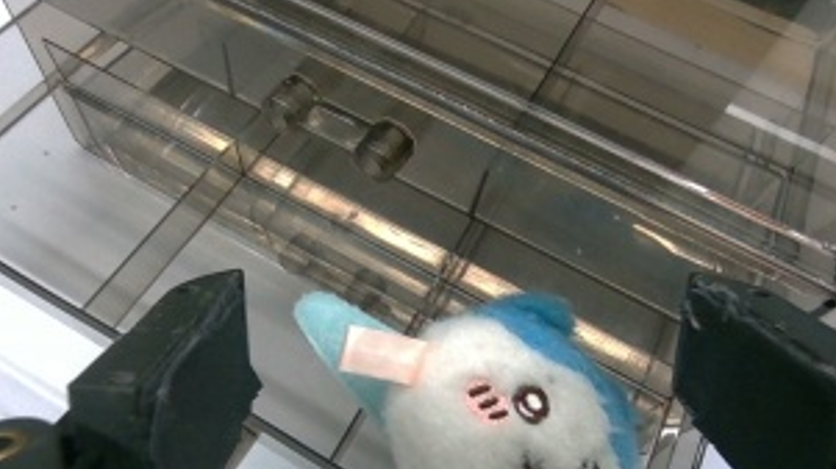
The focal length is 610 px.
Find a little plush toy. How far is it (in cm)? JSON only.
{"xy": [506, 420], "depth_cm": 12.4}
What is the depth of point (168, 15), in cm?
14.7
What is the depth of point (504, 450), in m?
0.123
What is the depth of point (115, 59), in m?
0.188
